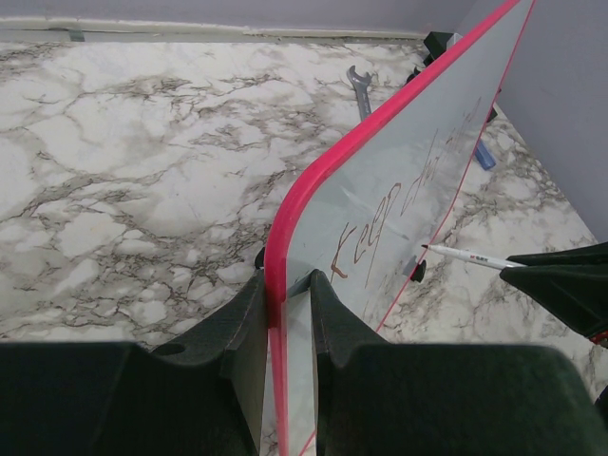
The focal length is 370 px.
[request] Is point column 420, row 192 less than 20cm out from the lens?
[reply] No.
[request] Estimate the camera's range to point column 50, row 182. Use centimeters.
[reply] 35.8cm.
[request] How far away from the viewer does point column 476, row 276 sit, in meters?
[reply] 0.548m.
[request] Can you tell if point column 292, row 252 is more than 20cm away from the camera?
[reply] No.
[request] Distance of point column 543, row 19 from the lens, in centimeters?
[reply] 73.4cm.
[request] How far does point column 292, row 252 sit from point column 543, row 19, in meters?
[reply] 0.889m.
